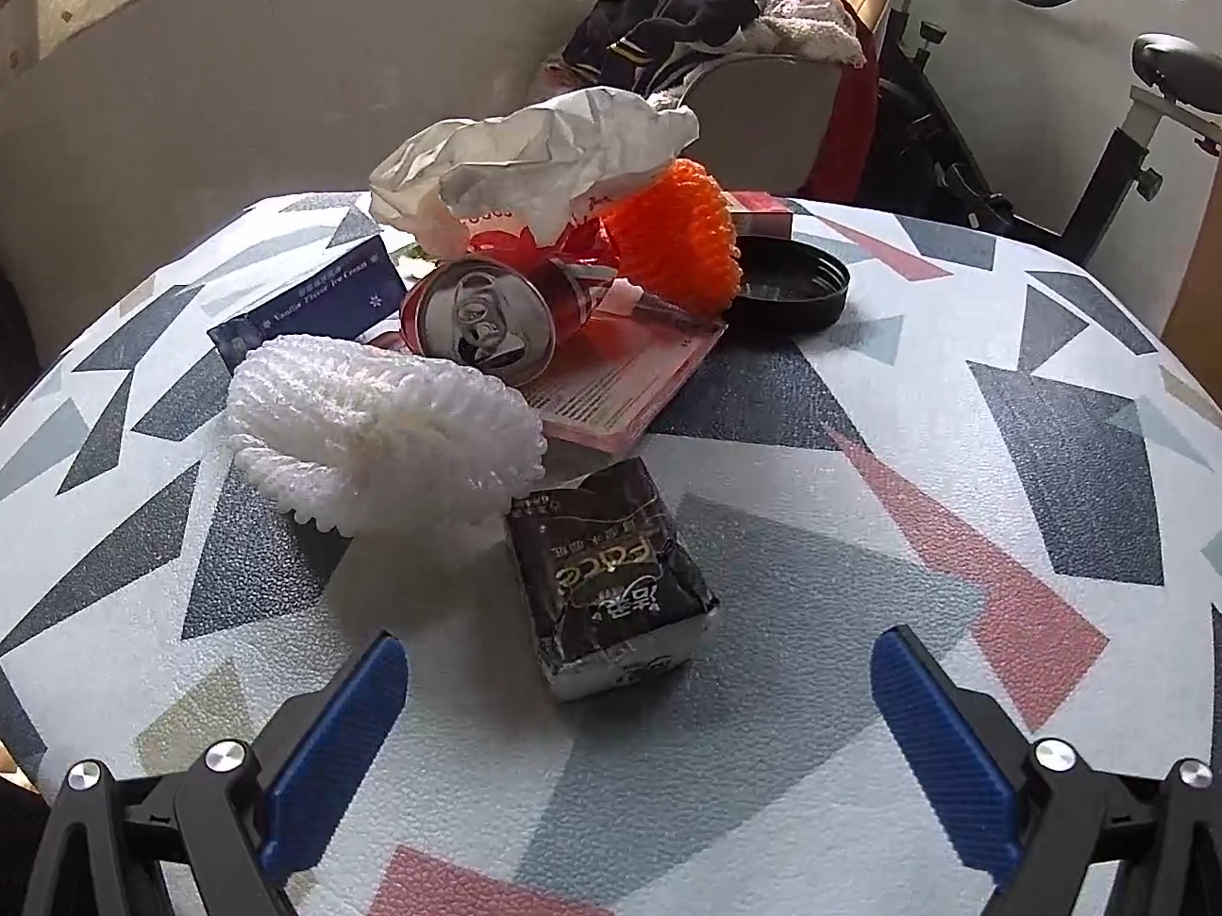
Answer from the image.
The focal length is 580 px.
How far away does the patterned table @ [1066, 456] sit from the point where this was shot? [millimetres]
213 millimetres

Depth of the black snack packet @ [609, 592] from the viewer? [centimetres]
14.6 centimetres

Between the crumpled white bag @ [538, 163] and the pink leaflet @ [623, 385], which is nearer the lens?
the crumpled white bag

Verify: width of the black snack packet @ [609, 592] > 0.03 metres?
yes

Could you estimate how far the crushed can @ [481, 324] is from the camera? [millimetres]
196 millimetres

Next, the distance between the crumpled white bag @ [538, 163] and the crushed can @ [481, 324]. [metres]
0.075 metres

